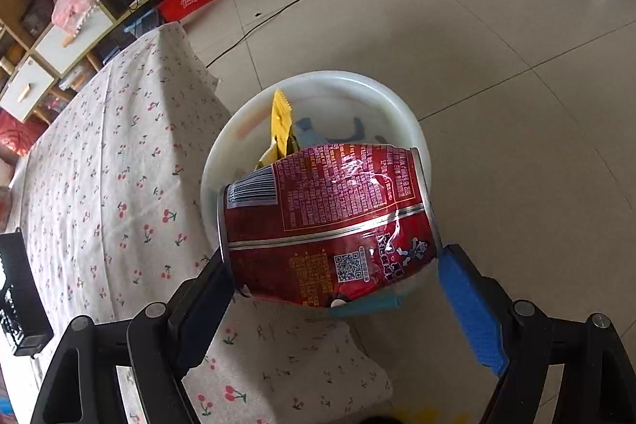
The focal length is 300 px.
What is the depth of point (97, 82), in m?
0.357
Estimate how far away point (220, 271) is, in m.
0.094
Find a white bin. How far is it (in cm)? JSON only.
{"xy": [339, 81], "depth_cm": 25.0}
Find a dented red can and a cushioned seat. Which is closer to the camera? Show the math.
Dented red can: pixel (329, 217), depth ≈ 10.5 cm
Cushioned seat: pixel (281, 372), depth ≈ 18.6 cm
Comparison: 10.5 < 18.6
Answer: dented red can
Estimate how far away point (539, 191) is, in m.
0.459
